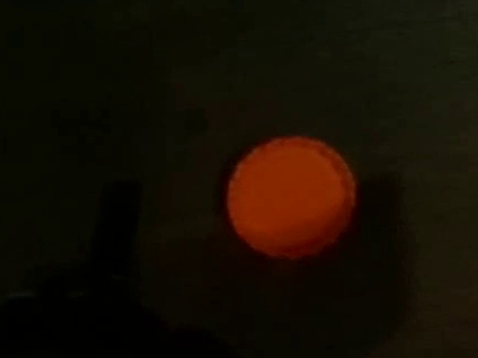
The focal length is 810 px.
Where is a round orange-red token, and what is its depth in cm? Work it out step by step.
Location: (290, 183)
Edges: (226, 197), (354, 197)
Size in the image = 354 - 226 = 128 px
True size ≈ 3.2 cm
Depth = focal length · true size / size in the image = 810 · 3.2 / 128 = 20.2 cm
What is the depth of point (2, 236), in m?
0.217
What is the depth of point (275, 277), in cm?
22.1
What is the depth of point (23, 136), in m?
0.209
